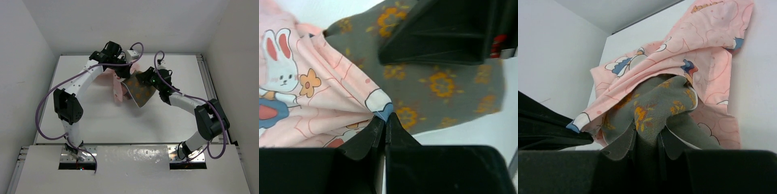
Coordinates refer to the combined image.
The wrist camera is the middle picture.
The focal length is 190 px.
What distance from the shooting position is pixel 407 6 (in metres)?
0.154

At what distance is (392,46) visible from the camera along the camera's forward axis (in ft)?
0.500

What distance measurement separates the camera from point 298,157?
0.114 feet

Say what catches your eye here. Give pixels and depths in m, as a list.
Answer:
- pink bunny-print pillowcase (310,100): 0.183 m

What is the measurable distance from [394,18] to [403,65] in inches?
1.62

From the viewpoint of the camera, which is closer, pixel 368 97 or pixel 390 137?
pixel 390 137

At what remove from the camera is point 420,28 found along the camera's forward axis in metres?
0.141

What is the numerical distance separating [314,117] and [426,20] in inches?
5.45

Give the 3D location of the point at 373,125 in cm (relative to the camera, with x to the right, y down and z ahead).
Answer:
(-0.9, 1.6, 11.4)

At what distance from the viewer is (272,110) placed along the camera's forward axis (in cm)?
21.5

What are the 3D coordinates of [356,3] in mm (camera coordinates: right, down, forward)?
(-59, -167, 340)

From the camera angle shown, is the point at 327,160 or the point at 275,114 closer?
the point at 327,160

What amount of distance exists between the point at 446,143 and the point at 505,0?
304 millimetres

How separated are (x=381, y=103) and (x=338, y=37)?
7.8cm

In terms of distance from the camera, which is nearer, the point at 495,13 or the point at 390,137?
the point at 390,137

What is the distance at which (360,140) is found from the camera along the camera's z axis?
91 mm

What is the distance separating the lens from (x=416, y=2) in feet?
0.499

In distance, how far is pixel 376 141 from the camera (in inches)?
3.55
